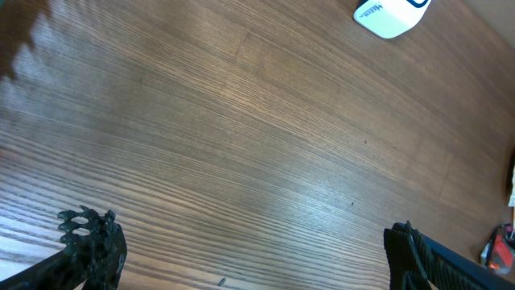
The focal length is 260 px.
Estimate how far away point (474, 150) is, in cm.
55.3
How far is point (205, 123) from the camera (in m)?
0.335
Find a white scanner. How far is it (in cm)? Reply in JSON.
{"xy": [389, 17], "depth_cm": 38.9}
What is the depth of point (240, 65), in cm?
34.8
